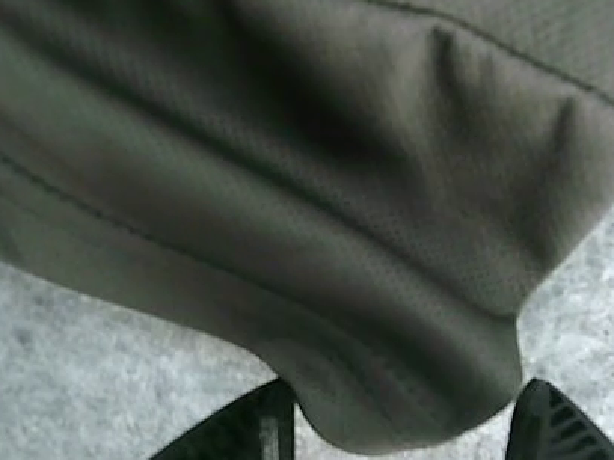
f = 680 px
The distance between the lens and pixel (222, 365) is 0.13 m.
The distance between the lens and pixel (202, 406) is 0.14 m.
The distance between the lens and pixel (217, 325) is 0.13 m.
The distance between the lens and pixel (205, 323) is 0.13 m.
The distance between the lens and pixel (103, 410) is 0.14 m.
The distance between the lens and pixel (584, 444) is 0.10 m.
